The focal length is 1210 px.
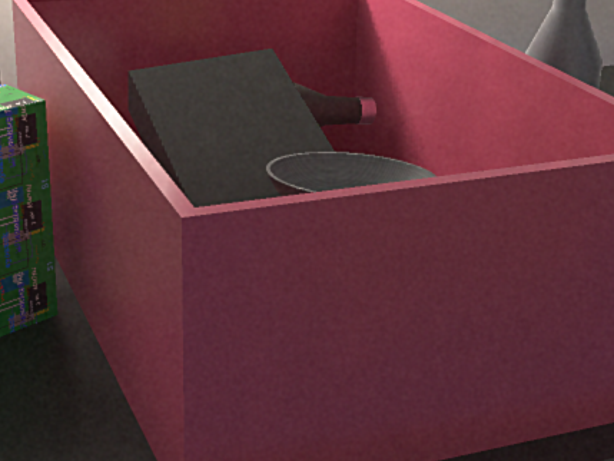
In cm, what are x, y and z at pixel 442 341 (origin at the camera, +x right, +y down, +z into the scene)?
(9.5, 7.7, 84.9)

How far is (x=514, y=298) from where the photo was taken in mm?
859

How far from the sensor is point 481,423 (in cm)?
89.3

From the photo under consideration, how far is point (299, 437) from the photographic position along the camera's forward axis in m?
0.834

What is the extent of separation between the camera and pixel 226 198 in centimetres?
96.3

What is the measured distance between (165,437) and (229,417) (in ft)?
0.219

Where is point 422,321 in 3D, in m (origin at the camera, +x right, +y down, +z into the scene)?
(0.080, 0.062, 0.835)

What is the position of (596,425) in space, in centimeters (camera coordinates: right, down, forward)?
(22.2, 15.0, 94.0)

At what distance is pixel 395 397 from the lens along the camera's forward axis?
85.2 cm

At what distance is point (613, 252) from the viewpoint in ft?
2.879

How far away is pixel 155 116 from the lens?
40.38 inches

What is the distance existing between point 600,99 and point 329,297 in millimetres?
321

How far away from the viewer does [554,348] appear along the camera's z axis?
89.2cm

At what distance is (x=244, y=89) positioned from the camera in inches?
41.90
